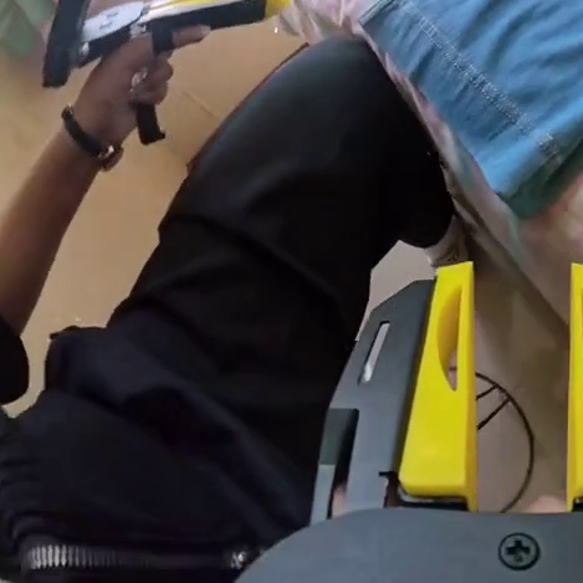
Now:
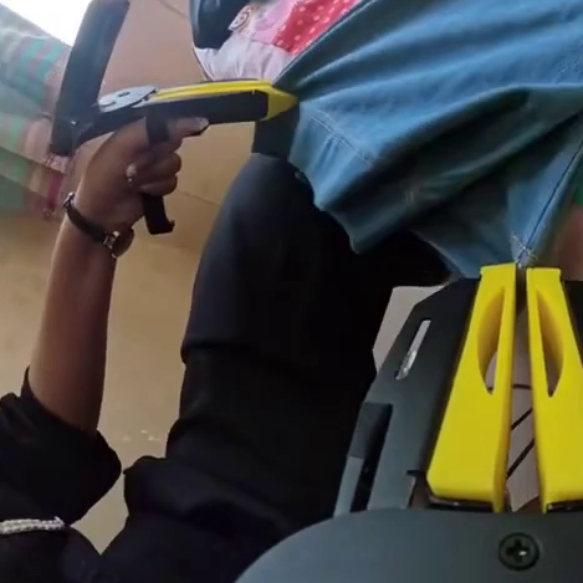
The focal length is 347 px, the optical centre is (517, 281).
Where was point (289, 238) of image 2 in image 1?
[309, 126]
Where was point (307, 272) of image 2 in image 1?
[318, 166]
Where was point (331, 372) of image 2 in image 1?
[311, 276]
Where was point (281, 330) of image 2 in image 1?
[273, 214]
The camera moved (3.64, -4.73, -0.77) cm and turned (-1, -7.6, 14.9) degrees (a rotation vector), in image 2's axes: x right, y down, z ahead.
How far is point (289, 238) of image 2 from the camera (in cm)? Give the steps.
In image 1: (309, 126)
Lens distortion: too large to triangulate
Depth ≈ 26.2 cm
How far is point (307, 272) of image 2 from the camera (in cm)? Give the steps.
In image 1: (318, 166)
Lens distortion: too large to triangulate
Depth ≈ 26.3 cm
